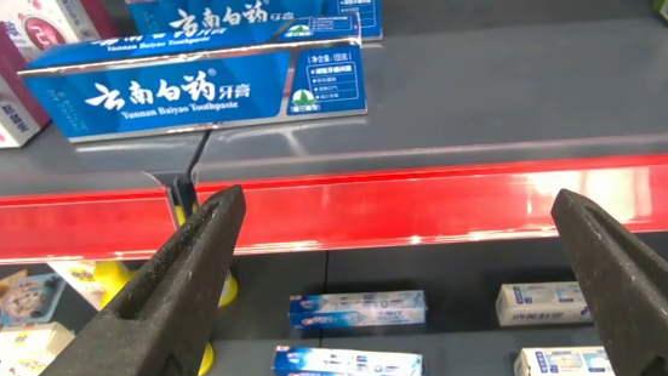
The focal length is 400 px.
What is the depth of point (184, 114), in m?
0.23
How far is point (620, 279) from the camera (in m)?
0.09
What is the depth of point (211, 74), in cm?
21.4
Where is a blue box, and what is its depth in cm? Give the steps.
Position in the image: (355, 309)
Endpoints: (289, 313), (424, 306)
Apparent span = sqrt((424 - 289)^2 + (313 - 306)^2) = 135 px
True span ≈ 20.8 cm
Depth = focal length * true span / apparent span = 400 * 20.8 / 135 = 61.6 cm
